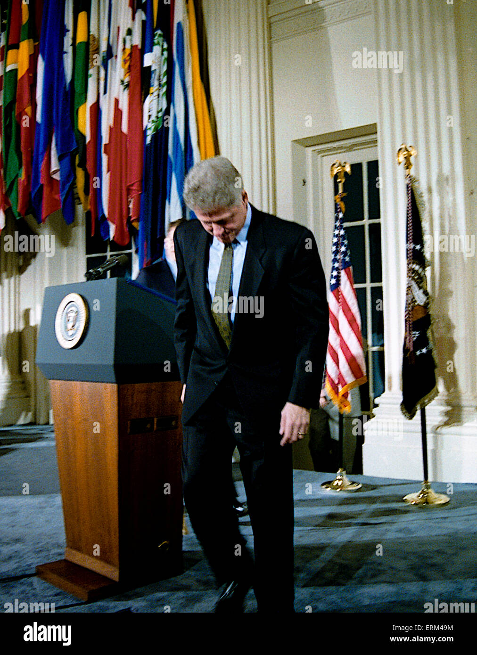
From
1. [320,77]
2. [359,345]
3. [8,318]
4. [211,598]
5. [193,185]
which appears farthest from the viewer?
[8,318]

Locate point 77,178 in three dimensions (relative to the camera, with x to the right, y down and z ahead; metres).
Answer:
(-1.66, -1.54, 5.83)

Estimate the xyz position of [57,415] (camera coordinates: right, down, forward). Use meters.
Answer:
(-0.71, 0.35, 2.23)

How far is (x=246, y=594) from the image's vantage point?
188 cm

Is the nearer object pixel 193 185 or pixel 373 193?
pixel 193 185

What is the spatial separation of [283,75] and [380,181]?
154cm

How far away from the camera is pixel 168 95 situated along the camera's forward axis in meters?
5.19

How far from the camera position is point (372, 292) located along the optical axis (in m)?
4.87

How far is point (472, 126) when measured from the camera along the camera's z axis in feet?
13.2

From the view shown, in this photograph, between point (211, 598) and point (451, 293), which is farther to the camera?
point (451, 293)

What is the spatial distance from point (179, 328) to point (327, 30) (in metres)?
3.97

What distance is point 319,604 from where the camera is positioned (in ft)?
6.23

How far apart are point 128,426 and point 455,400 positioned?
2.67 meters

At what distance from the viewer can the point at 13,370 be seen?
6992 millimetres

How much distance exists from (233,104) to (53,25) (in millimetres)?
2495

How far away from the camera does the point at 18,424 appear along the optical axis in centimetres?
698

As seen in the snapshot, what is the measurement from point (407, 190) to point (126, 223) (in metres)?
2.78

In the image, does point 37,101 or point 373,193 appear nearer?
point 373,193

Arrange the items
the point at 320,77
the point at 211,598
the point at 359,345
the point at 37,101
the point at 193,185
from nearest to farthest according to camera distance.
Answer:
the point at 193,185 → the point at 211,598 → the point at 359,345 → the point at 320,77 → the point at 37,101

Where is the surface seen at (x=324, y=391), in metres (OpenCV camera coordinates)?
(0.59, 0.44, 3.89)

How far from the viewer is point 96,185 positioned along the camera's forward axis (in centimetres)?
565

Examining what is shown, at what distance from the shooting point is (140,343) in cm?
201

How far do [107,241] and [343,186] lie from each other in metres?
3.02
